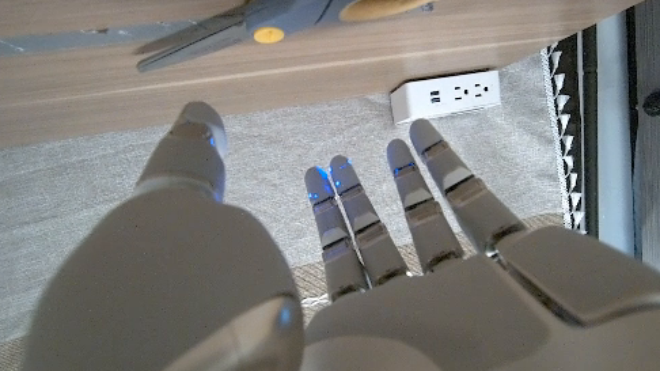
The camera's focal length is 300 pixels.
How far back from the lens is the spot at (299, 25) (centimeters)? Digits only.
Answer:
16
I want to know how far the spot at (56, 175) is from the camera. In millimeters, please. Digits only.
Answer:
429
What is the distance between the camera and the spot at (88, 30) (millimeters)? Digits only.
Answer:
174
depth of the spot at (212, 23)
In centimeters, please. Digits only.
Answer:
18
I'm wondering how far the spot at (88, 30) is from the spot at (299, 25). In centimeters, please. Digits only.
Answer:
11
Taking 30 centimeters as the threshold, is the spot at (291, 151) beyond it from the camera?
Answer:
Yes
